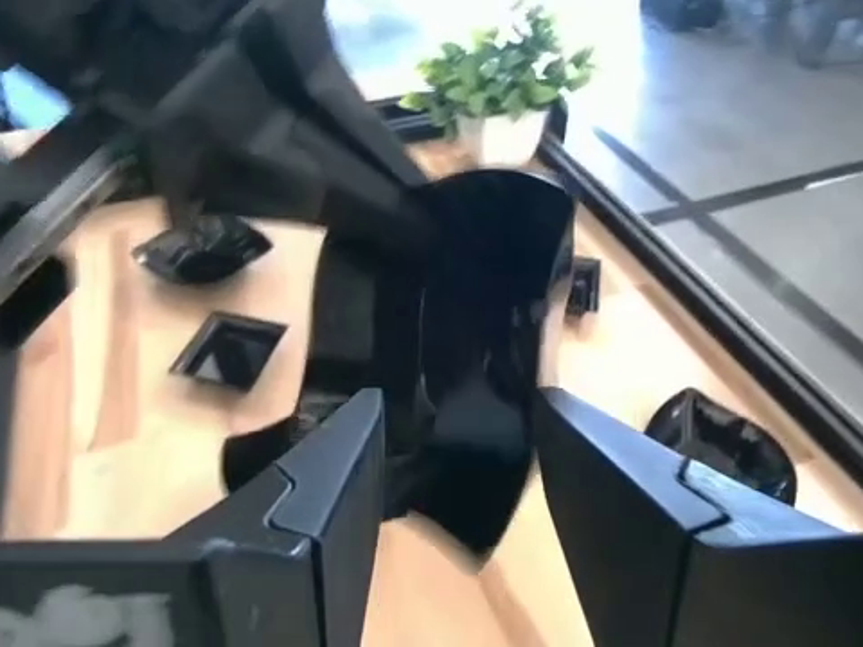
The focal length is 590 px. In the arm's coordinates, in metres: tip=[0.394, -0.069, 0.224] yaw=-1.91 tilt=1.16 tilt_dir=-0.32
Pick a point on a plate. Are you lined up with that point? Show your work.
Plate: pixel (484, 324)
Where the gripper would land if it went straight down: (470, 545)
Error right in the image ≈ 0.006 m
Error up in the image ≈ 0.046 m
Image right, in the arm's axes = (cos(yaw), sin(yaw)) = (cos(-1.91), sin(-1.91)) = (-0.333, -0.943)
Image up, in the arm's axes = (-sin(yaw), cos(yaw)) = (0.943, -0.333)
Move = error right × image right + error up × image up = 0.006 × (-0.333, -0.943) + 0.046 × (0.943, -0.333) = (0.041, -0.021) m
Goal = tip + move = (0.394, -0.069) + (0.041, -0.021) = (0.435, -0.090) m
Length of the move = √(0.041² + (-0.021)²) = 0.046 m
Lined up (within 0.02 m)? 0.046 ≥ 0.02, so no
